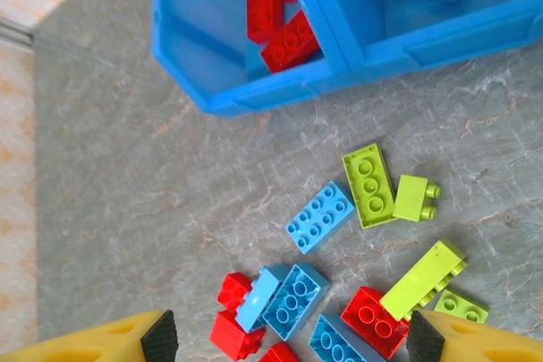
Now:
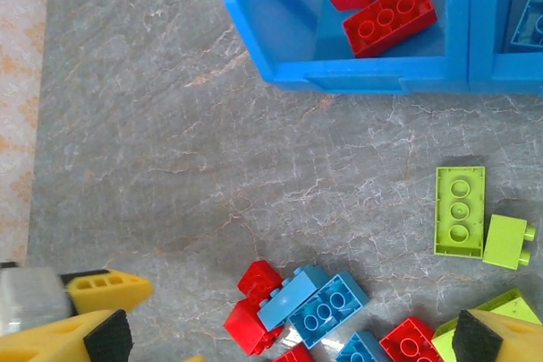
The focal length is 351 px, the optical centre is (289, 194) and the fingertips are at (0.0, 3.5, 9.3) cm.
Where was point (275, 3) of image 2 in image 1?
[199, 49]
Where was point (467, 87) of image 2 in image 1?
[356, 77]
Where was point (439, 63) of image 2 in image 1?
[327, 63]
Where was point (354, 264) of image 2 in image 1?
[312, 255]
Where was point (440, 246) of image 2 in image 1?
[366, 220]
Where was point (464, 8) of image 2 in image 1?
[320, 16]
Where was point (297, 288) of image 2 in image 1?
[264, 286]
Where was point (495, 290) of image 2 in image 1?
[429, 246]
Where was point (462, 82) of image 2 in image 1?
[349, 74]
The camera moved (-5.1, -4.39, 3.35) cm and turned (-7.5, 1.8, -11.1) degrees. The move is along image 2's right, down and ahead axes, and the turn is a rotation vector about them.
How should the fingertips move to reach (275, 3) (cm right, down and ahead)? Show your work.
Match in image 1: (199, 49)
Lens distortion: small
With the camera's turn undone = (199, 49) rotated by (7.5, -1.8, 11.1) degrees = (217, -27)
Disparity in x = 217 - 275 = -58 px
Pixels from centre = 217 - 289 = -72 px
Depth = (focal length * move right - pixels from centre * move ahead) / disparity = (351 * (-5.1) - (-72) * 3.35) / (-58) = (-1790.1 - (-241.2)) / (-58) = -1548.9 / (-58) = 26.7 cm
Right of the camera: about -1.1 cm
Down from the camera: about -14.7 cm
From the fingertips = (right, down, depth) - fingertips = (-1.1, -14.7, 26.7) - (0.0, 3.5, 9.3) = (-1.1, -18.2, 17.4) cm
If I closed now, would that point be between the fingertips? no
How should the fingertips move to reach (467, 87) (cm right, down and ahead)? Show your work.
Match in image 1: (356, 77)
Lens distortion: small
With the camera's turn undone = (356, 77) rotated by (7.5, -1.8, 11.1) degrees = (375, 40)
Disparity in x = 375 - 467 = -92 px
Pixels from centre = 375 - 289 = 86 px
Depth = (focal length * move right - pixels from centre * move ahead) / disparity = (351 * (-5.1) - 86 * 3.35) / (-92) = (-1790.1 - 288.1) / (-92) = -2078.2 / (-92) = 22.6 cm
Right of the camera = (x - centre x) * depth / focal length = (467 - 289) * 22.6 / 351 = 11.5 cm
Down from the camera = (y - centre y) * depth / focal length = (87 - 194) * 22.6 / 351 = -6.9 cm
From the fingertips = (right, down, depth) - fingertips = (11.5, -6.9, 22.6) - (0.0, 3.5, 9.3) = (11.5, -10.4, 13.3) cm
If I closed now, would that point be between the fingertips? no
